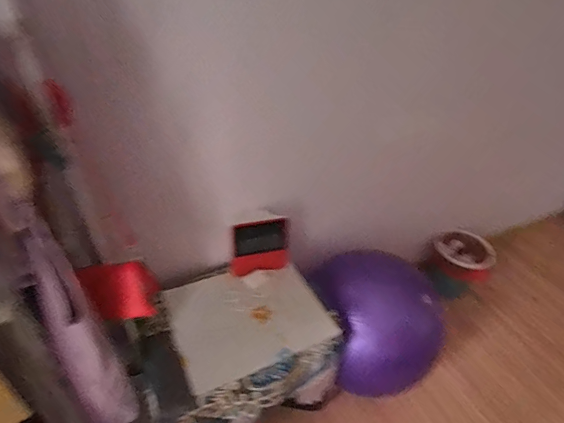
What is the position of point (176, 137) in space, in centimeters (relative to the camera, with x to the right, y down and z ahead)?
(-28.2, -19.8, 103.5)

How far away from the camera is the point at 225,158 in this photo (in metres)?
1.18

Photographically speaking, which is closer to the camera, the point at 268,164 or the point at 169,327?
the point at 169,327

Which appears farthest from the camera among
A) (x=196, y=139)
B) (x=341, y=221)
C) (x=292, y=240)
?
(x=341, y=221)

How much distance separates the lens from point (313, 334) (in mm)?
1131

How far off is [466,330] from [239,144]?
1575mm

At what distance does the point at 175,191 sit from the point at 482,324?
1680 mm

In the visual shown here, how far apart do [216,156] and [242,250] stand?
1.119ft

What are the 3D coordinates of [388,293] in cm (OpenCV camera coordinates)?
(41.1, 31.8, 151.9)

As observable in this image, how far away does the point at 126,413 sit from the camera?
3.533ft

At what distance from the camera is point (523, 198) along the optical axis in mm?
2037

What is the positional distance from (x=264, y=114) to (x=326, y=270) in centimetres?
74.6

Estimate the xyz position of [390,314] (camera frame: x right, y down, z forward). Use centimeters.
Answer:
(41.3, 39.0, 149.0)

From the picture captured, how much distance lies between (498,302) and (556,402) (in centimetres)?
47.1

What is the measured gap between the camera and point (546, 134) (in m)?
1.90

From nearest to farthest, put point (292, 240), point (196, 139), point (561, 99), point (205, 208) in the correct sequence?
point (196, 139), point (205, 208), point (292, 240), point (561, 99)

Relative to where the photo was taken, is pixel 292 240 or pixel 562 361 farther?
pixel 562 361

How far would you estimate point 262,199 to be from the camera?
1.33 metres

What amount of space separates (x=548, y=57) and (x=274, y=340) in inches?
62.37

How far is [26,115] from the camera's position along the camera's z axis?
624 millimetres

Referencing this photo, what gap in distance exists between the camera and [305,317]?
1178 millimetres

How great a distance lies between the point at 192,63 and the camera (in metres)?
0.90

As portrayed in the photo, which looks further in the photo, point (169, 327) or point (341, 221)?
point (341, 221)
